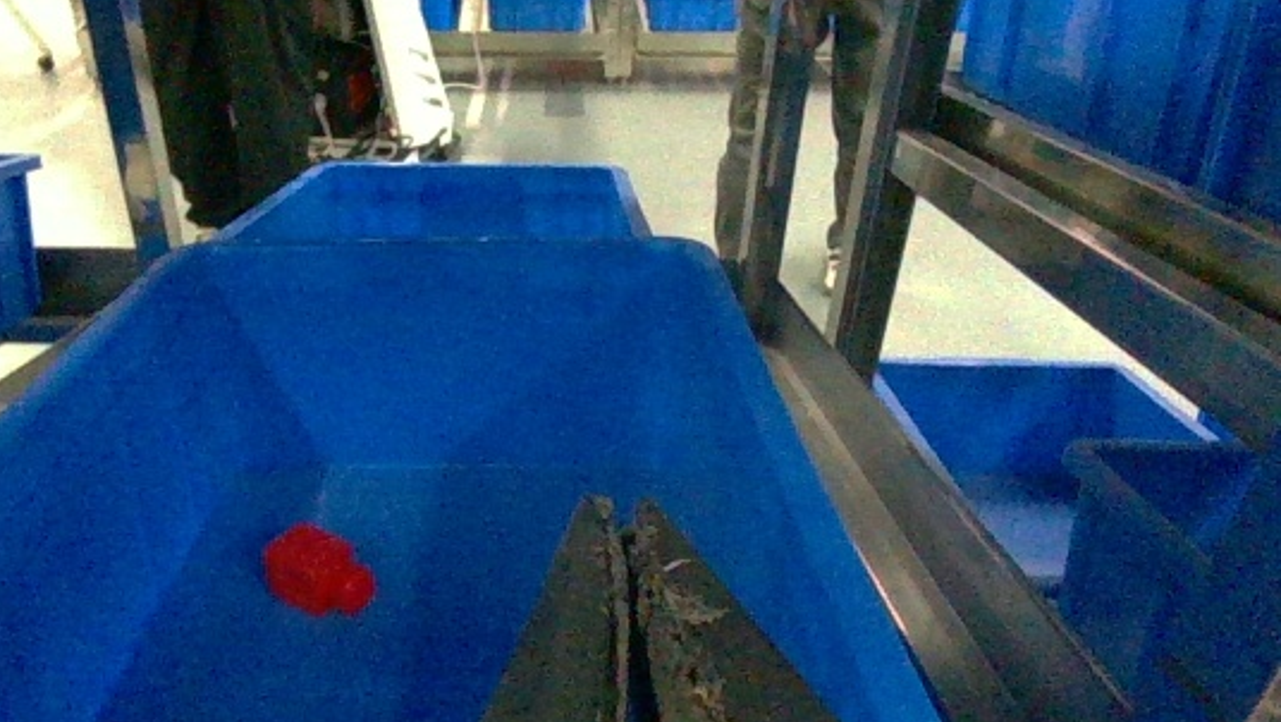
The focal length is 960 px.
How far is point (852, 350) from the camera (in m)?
1.032
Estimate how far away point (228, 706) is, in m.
0.469
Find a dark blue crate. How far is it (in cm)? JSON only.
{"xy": [342, 199], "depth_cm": 102.2}
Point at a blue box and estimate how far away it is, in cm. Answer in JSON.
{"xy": [3, 637], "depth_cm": 36.9}
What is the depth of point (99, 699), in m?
0.450
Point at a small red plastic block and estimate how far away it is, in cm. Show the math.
Location: (316, 574)
Opposite edges: (279, 536), (357, 614)
Size in pixels = √((357 - 279)² + (614 - 536)²) = 110 px
Actual size ≈ 6.2 cm
Distance from the camera = focal length · actual size / size in pixels = 960 · 6.2 / 110 = 54.1 cm
